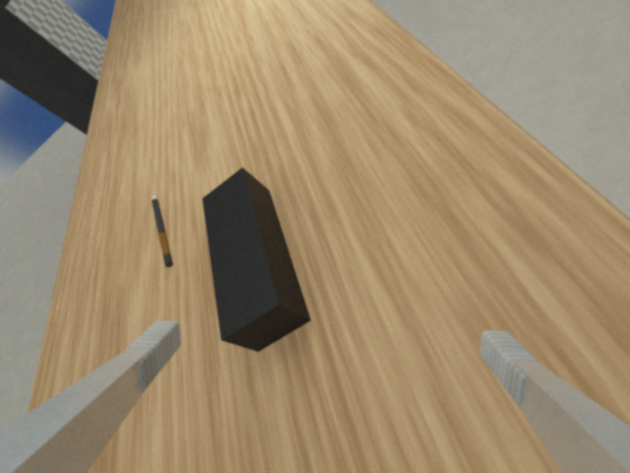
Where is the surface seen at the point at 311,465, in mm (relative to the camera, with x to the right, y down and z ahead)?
(-2, 134, 211)

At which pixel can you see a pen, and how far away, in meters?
(161, 233), 0.403 meters

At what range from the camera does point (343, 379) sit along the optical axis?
224 mm

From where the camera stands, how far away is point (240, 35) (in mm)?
551

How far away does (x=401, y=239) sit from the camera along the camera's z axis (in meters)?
0.246

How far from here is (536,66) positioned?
1247 mm

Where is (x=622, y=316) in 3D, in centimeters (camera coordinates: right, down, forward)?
(14.3, 3.7, 16.7)

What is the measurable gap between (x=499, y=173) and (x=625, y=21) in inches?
56.04

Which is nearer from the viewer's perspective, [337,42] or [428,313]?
[428,313]

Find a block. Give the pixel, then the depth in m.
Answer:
(251,265), 0.256 m

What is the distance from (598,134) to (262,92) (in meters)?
1.074

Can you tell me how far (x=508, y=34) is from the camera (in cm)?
137.5

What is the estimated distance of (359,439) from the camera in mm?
203

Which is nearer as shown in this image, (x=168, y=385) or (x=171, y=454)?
(x=171, y=454)

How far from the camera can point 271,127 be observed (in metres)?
0.393

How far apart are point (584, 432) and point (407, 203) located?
0.196m

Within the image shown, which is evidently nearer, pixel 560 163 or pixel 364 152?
pixel 560 163

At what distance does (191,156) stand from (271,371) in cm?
31.4

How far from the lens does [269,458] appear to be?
22.7 cm
